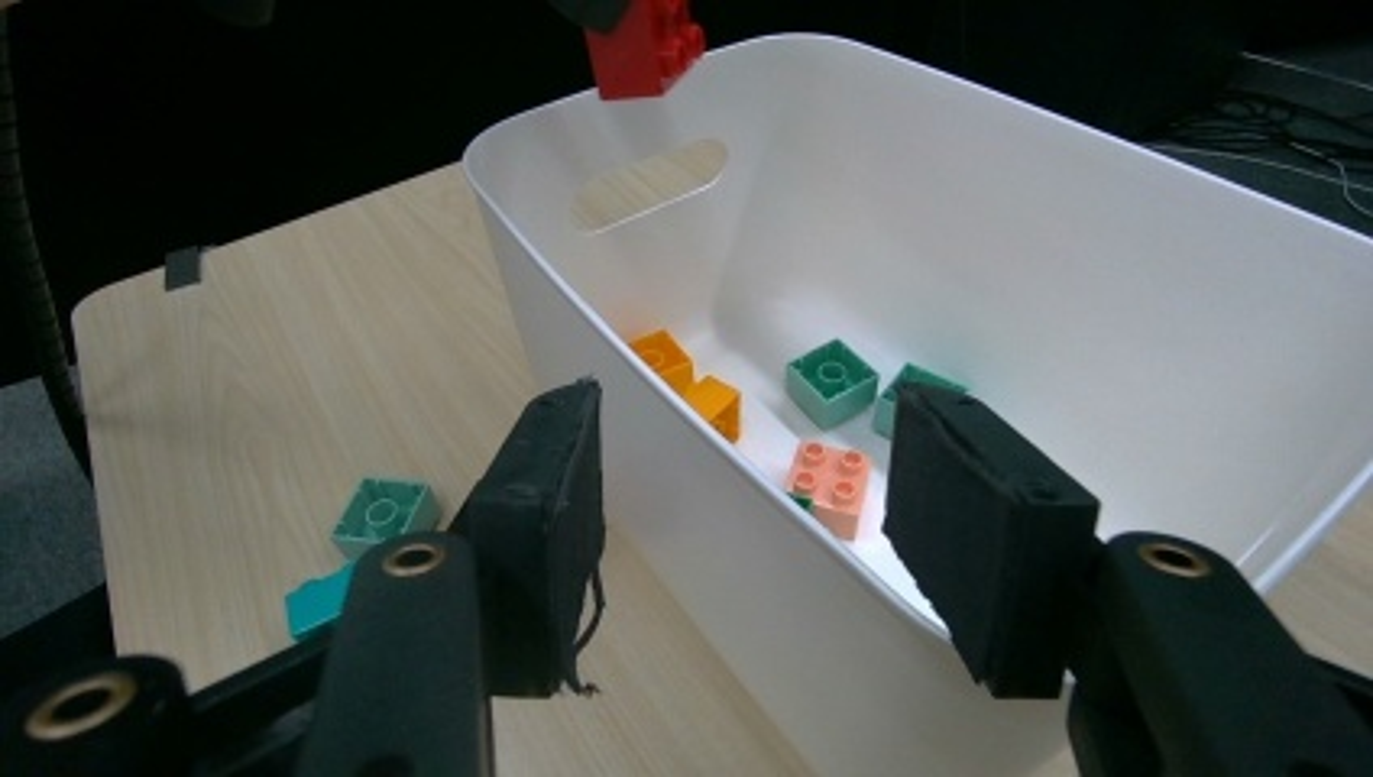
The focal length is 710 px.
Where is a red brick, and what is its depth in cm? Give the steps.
Location: (646, 46)
Endpoints: (589, 59), (703, 36)
Size in the image = √((703 - 589)² + (59 - 36)²) = 116 px
Real size ≈ 3.1 cm
Depth = focal length · real size / size in the image = 710 · 3.1 / 116 = 19.0 cm
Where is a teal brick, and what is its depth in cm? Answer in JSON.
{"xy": [830, 380], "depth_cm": 32.9}
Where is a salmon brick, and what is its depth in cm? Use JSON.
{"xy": [830, 480], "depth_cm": 28.9}
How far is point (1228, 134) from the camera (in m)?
1.716
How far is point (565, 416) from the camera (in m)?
0.089
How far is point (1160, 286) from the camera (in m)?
0.237
